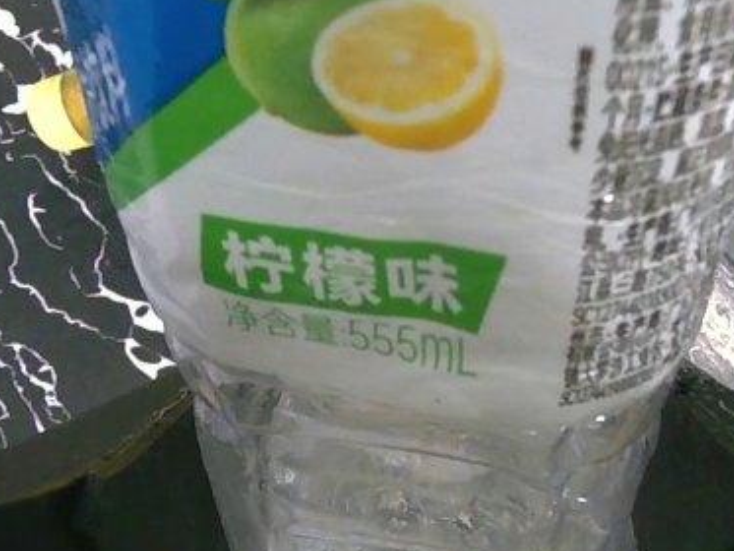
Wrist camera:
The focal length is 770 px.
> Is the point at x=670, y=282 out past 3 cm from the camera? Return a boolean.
True
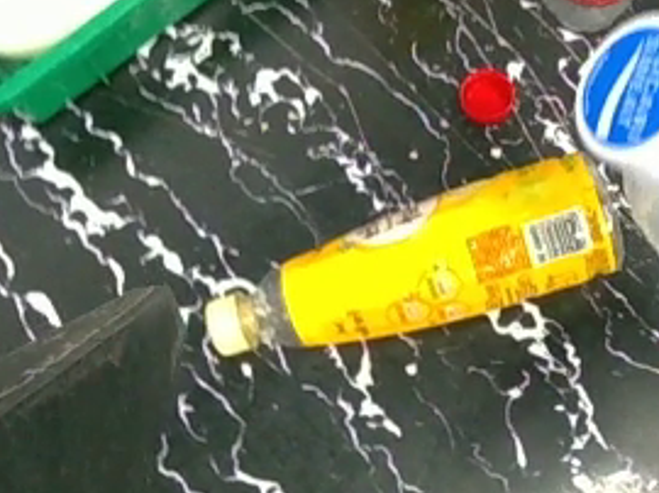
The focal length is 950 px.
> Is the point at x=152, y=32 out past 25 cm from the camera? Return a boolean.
True
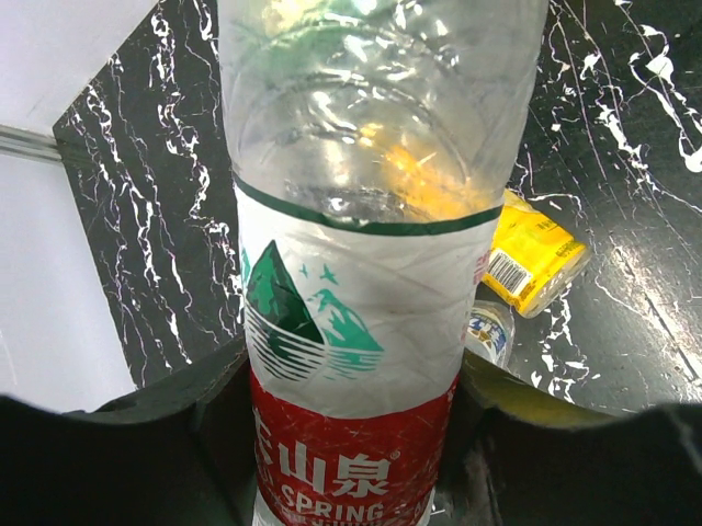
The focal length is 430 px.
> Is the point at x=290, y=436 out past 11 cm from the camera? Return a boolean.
False
